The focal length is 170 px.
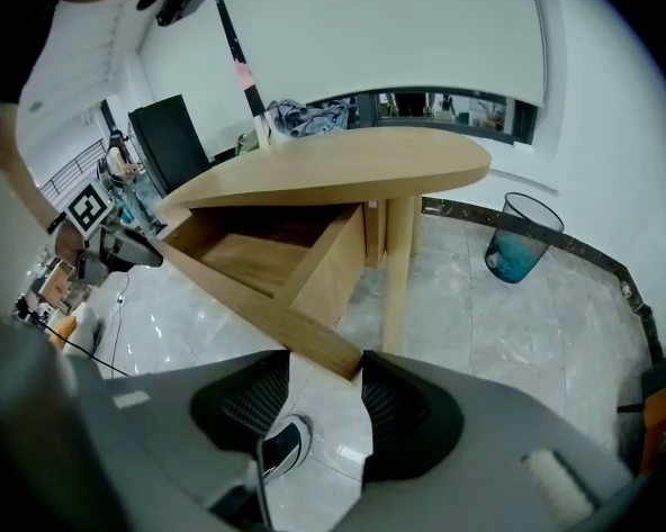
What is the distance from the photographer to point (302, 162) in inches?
7.46

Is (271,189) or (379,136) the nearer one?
(271,189)

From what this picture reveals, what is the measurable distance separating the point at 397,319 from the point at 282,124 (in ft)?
3.422

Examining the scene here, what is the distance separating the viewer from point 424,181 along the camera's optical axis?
104 millimetres

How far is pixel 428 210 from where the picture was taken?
82.4cm

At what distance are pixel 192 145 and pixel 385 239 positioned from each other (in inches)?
58.09

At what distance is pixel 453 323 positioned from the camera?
17.16 inches

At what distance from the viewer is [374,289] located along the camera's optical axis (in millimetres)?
576

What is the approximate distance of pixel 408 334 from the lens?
44.6 cm

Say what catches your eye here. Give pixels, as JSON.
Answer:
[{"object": "grey marble floor", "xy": [505, 332]}, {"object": "bin", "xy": [521, 241]}]

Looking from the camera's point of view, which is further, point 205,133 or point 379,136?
point 205,133

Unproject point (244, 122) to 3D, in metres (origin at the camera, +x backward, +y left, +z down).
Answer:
(-1.025, 0.707, -1.184)

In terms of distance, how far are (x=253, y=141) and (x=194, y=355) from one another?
133.1 centimetres

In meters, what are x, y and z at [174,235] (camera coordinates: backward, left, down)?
(-0.251, 0.308, -0.060)

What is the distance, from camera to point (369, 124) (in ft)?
2.648

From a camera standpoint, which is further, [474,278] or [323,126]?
[323,126]

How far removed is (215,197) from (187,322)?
74.4 cm

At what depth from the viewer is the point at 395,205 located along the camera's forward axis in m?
0.174
